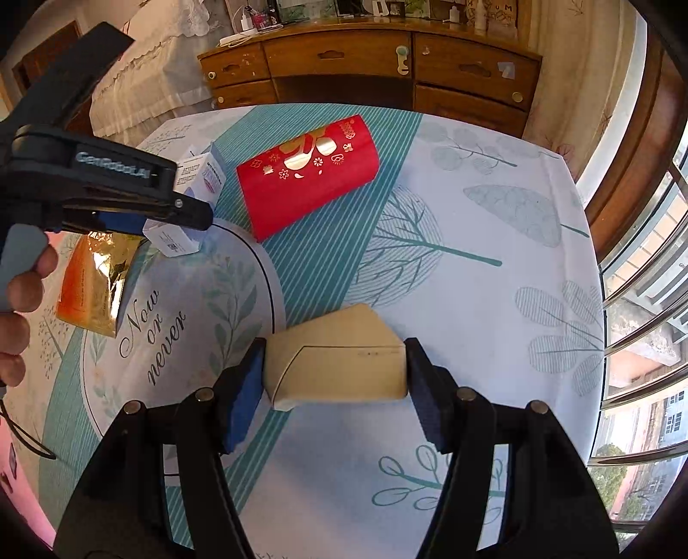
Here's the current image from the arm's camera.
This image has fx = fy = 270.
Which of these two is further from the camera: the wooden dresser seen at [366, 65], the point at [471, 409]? wooden dresser seen at [366, 65]
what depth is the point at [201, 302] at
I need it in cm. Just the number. 16.0
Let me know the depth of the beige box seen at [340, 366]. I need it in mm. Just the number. 104
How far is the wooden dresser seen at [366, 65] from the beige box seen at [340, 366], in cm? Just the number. 81.7
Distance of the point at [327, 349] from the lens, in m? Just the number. 0.109
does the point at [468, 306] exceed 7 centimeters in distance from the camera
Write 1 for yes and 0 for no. 1
